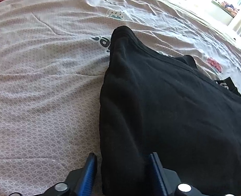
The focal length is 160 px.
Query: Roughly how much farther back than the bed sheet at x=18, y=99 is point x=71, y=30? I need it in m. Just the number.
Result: 0.122
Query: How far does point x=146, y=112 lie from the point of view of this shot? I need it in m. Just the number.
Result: 0.146
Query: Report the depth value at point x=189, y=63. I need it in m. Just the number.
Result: 0.278
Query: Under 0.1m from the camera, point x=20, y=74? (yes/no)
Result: no
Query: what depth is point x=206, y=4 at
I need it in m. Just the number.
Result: 2.074
